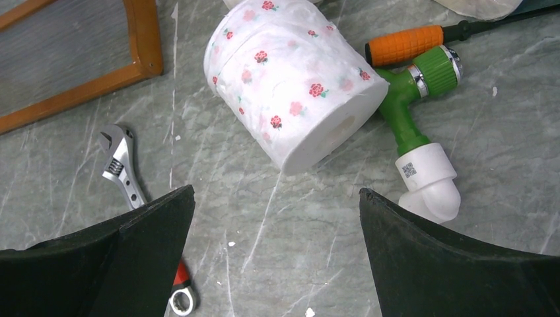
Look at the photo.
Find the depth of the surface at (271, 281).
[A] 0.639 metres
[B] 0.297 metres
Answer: B
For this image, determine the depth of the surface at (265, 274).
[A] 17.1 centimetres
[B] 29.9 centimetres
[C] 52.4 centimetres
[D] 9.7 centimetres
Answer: B
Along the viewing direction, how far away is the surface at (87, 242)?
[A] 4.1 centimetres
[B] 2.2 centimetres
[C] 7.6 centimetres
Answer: C
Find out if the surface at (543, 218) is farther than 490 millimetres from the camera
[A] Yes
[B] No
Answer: B
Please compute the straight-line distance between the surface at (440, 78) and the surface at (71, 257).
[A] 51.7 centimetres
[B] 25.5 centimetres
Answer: B
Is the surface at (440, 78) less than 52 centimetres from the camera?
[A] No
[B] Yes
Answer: B
